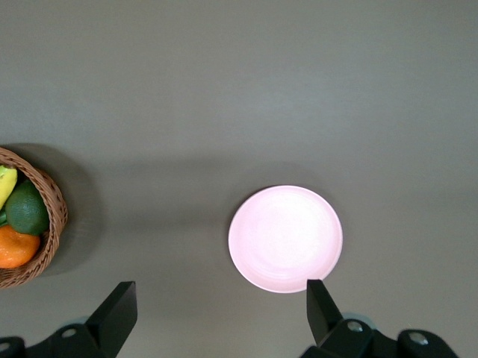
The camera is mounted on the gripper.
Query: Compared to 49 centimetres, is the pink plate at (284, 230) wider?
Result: No
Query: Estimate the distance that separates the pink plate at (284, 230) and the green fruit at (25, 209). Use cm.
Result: I'd say 42.4 centimetres.
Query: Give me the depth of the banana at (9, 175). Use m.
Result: Roughly 0.433 metres.
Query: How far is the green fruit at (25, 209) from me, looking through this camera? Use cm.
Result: About 44.9 centimetres from the camera.
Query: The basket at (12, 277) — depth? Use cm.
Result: Estimated at 48.0 centimetres.
